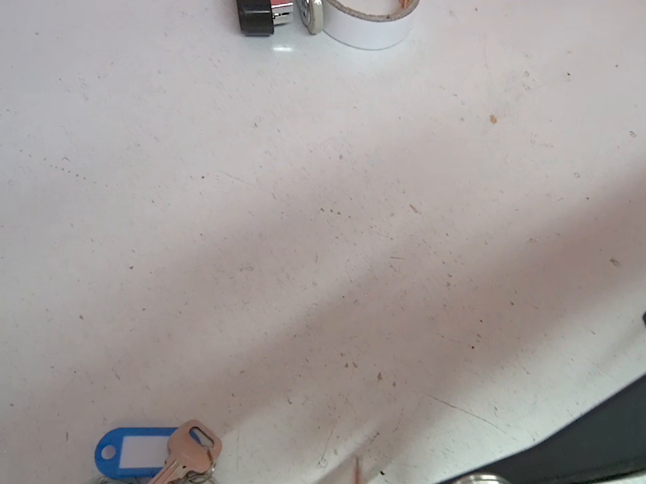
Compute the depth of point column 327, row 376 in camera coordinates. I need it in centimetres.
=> 25.9 centimetres.
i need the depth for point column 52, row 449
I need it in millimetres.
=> 227 millimetres, roughly.
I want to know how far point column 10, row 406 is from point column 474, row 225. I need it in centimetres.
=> 28.9 centimetres
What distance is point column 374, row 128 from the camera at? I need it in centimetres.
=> Estimated at 34.2 centimetres.
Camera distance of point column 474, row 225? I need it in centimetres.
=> Somewhere near 31.6 centimetres.
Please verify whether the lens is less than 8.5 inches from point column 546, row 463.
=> Yes
